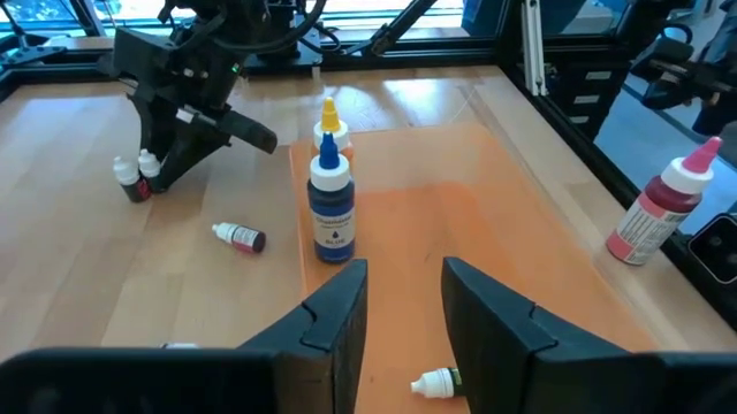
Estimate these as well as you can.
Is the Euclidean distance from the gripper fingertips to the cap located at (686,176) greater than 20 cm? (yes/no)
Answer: yes
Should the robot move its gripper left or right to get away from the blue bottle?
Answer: right
